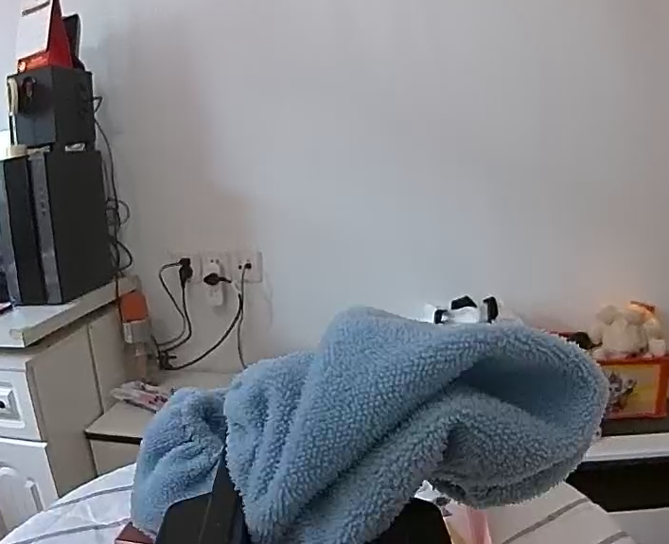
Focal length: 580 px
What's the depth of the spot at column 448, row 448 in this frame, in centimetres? The camera is 8.7 cm from the spot at column 448, row 448.
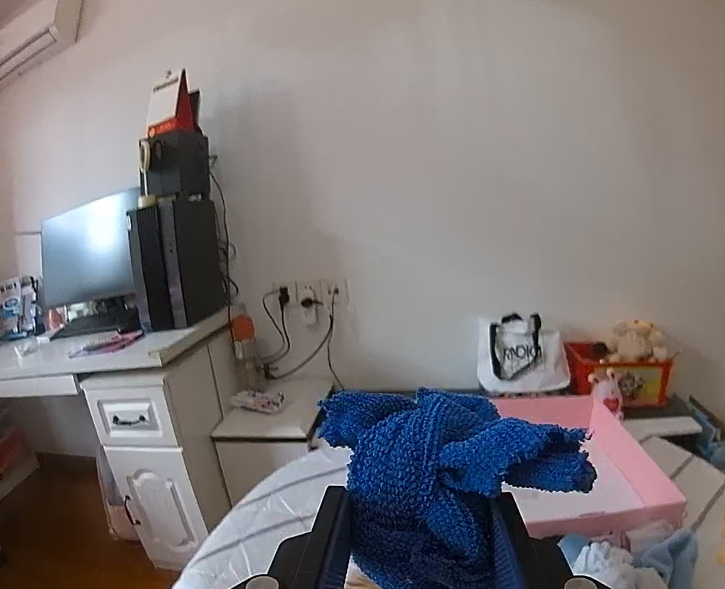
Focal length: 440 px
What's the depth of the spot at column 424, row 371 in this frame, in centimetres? The camera is 161.3 cm from the spot at column 424, row 371.
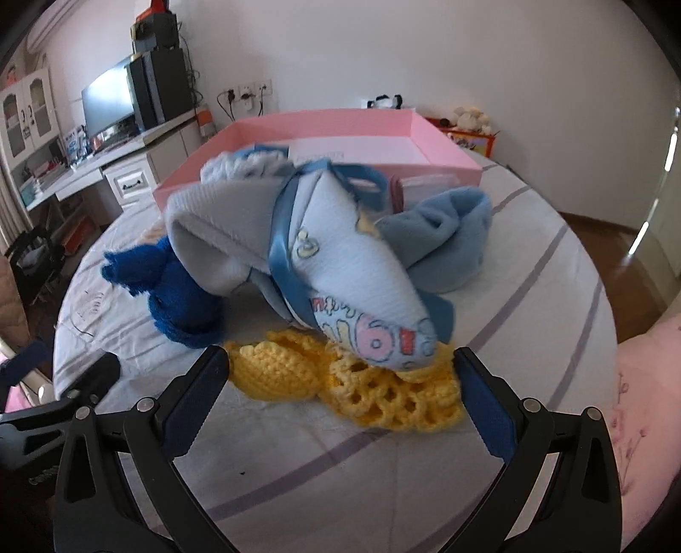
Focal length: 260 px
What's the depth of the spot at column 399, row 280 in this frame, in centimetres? The camera is 8.3 cm from the spot at column 399, row 280.
